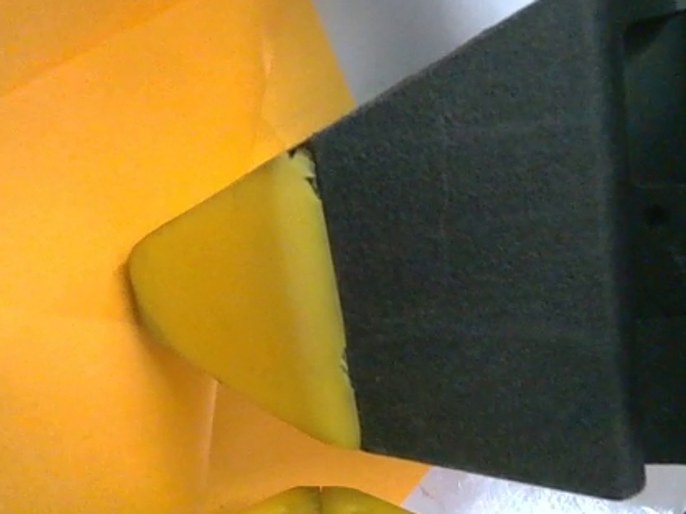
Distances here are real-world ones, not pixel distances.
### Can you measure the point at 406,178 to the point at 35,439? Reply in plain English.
Looks like 6 centimeters.

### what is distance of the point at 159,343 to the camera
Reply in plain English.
Roughly 10 centimeters.

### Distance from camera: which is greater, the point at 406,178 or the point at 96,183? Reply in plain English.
It's the point at 96,183.

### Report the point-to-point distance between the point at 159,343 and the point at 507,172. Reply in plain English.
Around 6 centimeters.

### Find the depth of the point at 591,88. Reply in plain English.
It's about 7 centimeters away.

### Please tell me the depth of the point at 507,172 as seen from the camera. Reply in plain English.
That's 7 centimeters.

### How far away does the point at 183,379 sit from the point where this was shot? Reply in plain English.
Roughly 10 centimeters from the viewpoint.

